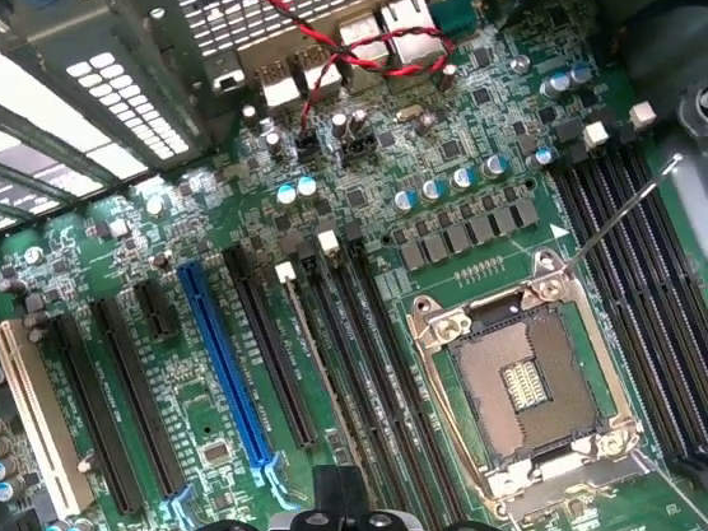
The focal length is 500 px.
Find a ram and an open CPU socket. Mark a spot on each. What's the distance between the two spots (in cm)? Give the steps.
Ram: at (313, 353), depth ≈ 21.5 cm
Open CPU socket: at (523, 385), depth ≈ 21.6 cm
Difference in the image plane ≈ 9.2 cm
Depth difference = 21.6 − 21.5 = 0.1 cm
Straight-line distance = √(difference in the image plane² + depth difference²) = √(9.2² + 0.1²) = 9.2 cm
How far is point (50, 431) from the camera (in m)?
0.207
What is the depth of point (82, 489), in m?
0.212
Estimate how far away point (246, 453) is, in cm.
21.9
